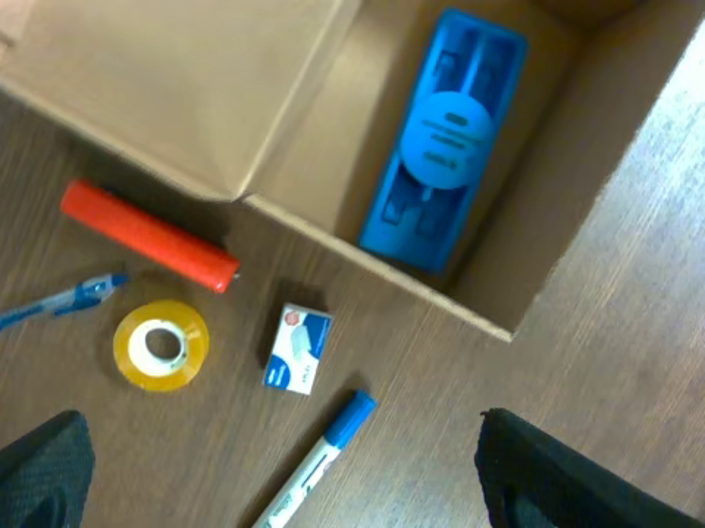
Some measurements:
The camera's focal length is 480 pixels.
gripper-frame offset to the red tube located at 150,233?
left by 7.8 cm, down by 2.9 cm, forward by 17.4 cm
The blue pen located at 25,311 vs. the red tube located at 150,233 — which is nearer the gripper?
red tube
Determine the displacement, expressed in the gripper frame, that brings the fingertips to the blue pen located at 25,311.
left by 16.7 cm, down by 8.6 cm, forward by 18.4 cm
